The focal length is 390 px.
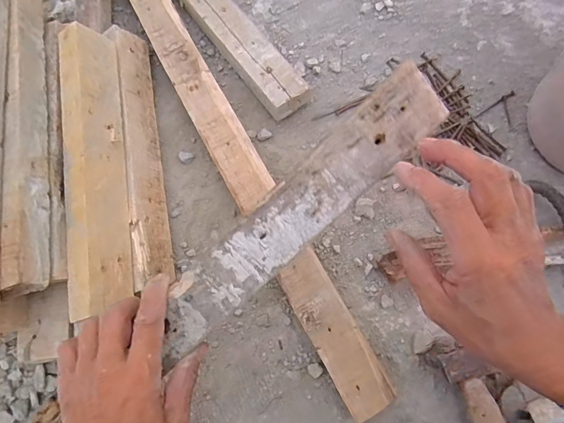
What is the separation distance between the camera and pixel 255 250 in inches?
12.70

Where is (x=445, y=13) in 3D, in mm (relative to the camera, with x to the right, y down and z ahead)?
(255, -308, 596)

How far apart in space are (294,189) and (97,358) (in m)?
0.197

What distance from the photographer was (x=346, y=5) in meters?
0.612

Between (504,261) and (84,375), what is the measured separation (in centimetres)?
30.3

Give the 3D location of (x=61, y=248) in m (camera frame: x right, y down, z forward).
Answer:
(-0.236, 0.040, 0.433)

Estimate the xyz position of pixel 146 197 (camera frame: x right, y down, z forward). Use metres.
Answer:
(-0.168, -0.017, 0.497)

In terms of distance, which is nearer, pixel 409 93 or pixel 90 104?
pixel 409 93

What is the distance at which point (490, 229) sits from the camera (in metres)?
0.238

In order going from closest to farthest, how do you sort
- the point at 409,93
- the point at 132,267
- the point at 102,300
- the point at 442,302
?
1. the point at 442,302
2. the point at 409,93
3. the point at 102,300
4. the point at 132,267

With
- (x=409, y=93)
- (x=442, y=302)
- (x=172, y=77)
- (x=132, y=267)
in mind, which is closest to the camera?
(x=442, y=302)

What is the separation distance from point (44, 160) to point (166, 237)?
0.158 m

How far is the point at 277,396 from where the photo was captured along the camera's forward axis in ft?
1.509

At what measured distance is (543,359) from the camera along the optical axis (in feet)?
0.785

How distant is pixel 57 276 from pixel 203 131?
24.2 centimetres

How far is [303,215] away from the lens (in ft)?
1.038

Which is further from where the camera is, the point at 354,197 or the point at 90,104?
the point at 90,104

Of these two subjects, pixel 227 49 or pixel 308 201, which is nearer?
pixel 308 201

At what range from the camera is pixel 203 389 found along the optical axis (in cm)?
46.9

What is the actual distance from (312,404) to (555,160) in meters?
0.438

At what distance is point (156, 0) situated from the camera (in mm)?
578

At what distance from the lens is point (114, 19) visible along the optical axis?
626mm

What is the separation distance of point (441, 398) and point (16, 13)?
67.0 cm
